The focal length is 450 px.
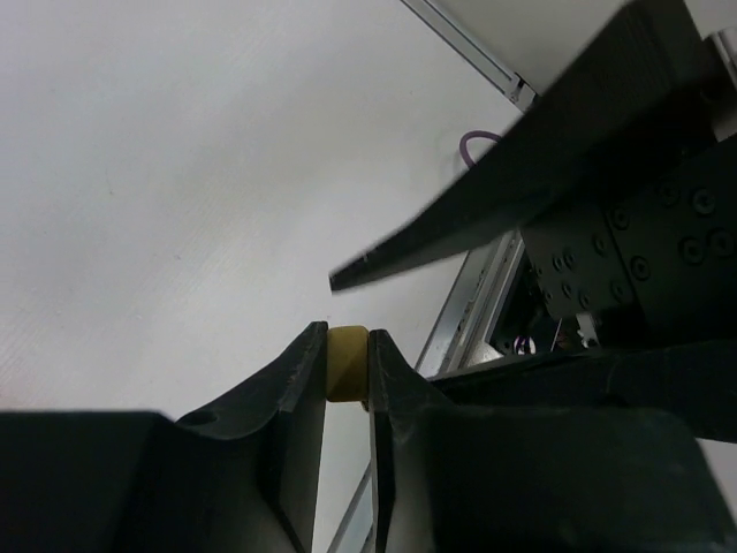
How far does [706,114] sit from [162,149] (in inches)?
14.29

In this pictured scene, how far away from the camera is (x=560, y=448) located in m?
0.032

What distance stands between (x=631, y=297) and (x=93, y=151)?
36.7cm

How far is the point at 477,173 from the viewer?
0.123 m

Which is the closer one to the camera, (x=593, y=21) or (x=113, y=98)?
(x=113, y=98)

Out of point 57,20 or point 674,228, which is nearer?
point 674,228

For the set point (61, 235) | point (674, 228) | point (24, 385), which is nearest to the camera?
point (674, 228)

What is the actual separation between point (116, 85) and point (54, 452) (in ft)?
1.336

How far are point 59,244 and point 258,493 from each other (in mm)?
331

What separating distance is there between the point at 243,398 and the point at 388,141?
41.3 centimetres

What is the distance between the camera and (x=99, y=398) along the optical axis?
0.303m

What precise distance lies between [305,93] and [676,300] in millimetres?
393

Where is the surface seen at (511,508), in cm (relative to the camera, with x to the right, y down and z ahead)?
(1.0, 1.5, 3.0)

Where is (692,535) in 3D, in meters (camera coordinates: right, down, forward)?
(0.021, 0.016, 0.029)

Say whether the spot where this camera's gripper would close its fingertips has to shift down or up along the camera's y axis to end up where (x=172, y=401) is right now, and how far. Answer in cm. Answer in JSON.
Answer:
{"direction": "down", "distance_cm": 6.8}

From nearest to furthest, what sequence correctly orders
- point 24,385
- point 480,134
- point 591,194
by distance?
point 591,194
point 24,385
point 480,134

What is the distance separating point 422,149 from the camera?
18.77 inches

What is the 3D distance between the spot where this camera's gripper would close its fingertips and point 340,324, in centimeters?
24.3

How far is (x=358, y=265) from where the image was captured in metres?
0.147

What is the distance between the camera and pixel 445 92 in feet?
1.678

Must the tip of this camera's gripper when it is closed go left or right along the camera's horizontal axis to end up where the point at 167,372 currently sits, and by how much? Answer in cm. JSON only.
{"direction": "left", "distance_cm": 13.7}

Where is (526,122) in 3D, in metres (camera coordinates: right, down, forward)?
(0.041, -0.041, 0.113)

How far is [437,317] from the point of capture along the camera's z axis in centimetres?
43.6

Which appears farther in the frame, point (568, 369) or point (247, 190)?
point (247, 190)

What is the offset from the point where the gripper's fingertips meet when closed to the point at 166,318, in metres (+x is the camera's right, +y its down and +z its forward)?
(-0.141, 0.009, 0.183)

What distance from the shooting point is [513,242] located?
19.22 inches

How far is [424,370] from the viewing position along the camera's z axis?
418 millimetres
